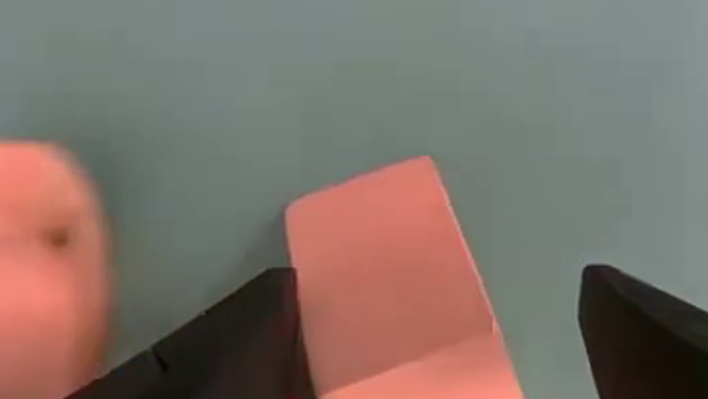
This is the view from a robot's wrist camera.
> Estimate the distance from the camera to the point at [425, 190]. [centimeters] Number only.
11.2
> How far would I have to move to get from the point at [425, 190] to the point at [346, 292] in a straight line (centimeters)? Number only.
2.2
> What's the depth to the point at [393, 206] (centimeters)? Number only.
11.2
> Say the depth of the point at [683, 34]. [centimeters] Number only.
11.9
> What's the range from the camera to the point at [346, 292] (centimeters)? Number only.
10.6
> Report the point-to-point distance between the point at [72, 282] and the point at [461, 168]. [centimeters] Number only.
7.3
